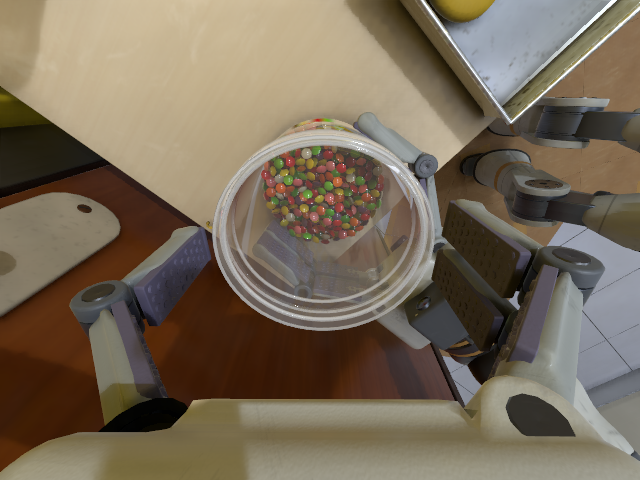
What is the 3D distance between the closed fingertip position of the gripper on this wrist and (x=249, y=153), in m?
0.125

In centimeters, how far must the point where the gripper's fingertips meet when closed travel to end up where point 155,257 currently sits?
7.1

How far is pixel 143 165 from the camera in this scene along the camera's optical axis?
0.719 ft

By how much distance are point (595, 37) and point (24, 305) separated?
0.373 m

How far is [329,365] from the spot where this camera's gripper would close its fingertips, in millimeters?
215

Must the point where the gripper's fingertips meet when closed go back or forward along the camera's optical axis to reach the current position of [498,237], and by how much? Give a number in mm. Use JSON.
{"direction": "back", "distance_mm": 41}

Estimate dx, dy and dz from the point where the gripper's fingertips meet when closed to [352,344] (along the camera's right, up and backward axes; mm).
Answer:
(42, -140, -226)

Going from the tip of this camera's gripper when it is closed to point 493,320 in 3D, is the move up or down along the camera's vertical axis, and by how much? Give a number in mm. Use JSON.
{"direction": "down", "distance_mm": 26}

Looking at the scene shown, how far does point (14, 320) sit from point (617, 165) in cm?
150.5

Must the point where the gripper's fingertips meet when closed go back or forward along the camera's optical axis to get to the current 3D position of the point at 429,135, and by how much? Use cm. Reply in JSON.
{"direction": "forward", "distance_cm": 7.6}

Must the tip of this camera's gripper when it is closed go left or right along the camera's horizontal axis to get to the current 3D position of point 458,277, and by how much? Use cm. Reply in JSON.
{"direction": "right", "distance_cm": 5.9}

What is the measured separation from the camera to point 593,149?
920mm

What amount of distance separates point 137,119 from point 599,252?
63.89 inches

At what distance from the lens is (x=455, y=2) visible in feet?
0.521

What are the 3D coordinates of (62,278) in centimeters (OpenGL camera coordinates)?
(-16.7, -2.5, -17.0)

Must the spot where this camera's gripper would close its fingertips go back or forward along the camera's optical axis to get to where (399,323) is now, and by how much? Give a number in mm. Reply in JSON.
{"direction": "forward", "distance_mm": 69}

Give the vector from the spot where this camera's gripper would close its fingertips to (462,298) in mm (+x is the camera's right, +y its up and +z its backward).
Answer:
(59, -23, 19)

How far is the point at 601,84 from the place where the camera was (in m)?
0.828

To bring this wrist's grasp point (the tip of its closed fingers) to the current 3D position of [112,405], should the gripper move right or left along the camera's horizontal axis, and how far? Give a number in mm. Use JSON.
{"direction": "left", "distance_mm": 46}

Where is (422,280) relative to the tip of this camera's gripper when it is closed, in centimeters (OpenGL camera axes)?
(7.1, -2.6, -5.5)
